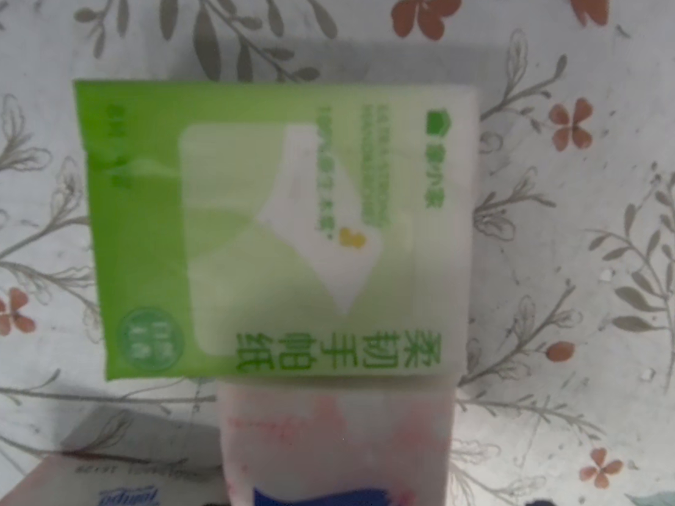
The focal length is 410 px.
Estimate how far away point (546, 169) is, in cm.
10.4
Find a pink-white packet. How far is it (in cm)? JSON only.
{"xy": [337, 457], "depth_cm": 8.4}
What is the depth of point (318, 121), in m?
0.072
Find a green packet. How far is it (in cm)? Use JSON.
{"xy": [284, 203], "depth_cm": 7.4}
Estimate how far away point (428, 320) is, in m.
0.080
